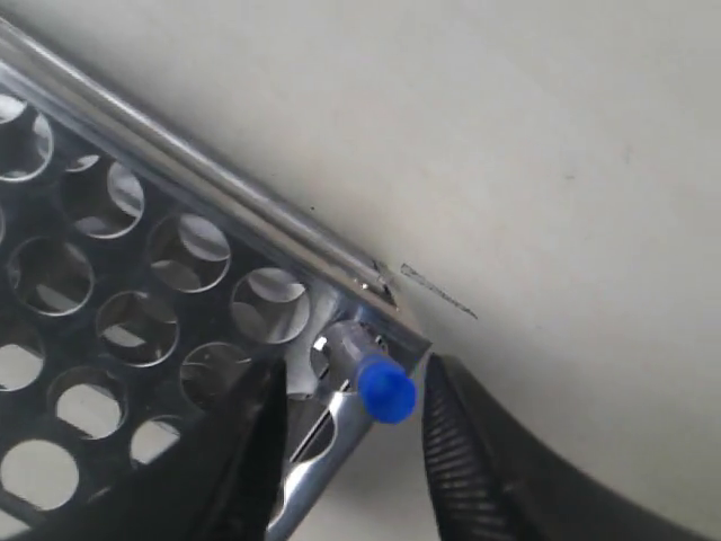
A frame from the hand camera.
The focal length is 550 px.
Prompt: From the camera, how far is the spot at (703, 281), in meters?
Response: The spot at (703, 281) sits about 0.251 meters away.

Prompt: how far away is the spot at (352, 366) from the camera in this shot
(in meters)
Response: Roughly 0.140 meters.

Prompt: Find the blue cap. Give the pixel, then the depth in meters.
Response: (389, 390), 0.122 meters

